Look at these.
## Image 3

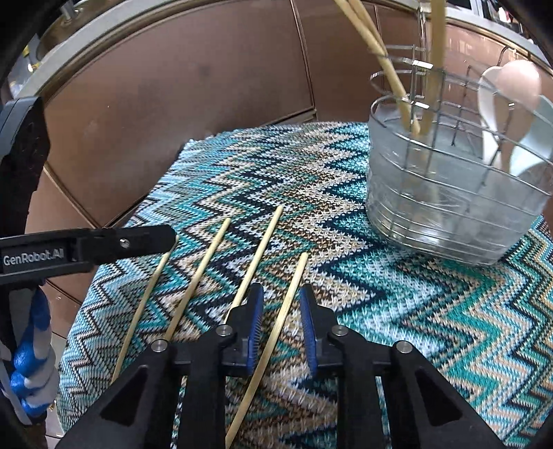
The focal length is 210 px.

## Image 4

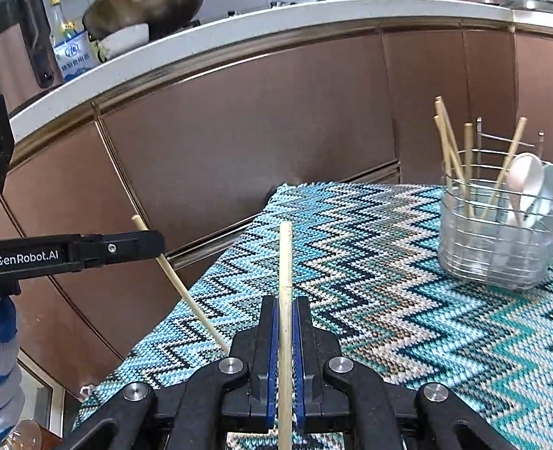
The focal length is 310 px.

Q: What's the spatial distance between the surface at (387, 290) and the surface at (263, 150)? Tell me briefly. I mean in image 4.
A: Estimated: 34.6 cm.
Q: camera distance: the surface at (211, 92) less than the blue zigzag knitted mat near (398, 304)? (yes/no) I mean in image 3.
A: no
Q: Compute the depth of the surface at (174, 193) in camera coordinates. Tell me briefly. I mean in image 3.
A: Close to 26.1 cm.
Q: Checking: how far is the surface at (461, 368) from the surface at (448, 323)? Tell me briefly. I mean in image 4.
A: About 5.6 cm, straight-line.
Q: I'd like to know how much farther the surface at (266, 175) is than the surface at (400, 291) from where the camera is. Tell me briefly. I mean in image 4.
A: The surface at (266, 175) sits 25.7 cm further back.
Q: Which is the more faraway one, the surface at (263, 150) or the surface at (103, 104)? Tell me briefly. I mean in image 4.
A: Looks like the surface at (263, 150).
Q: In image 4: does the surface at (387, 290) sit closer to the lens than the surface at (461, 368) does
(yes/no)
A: no
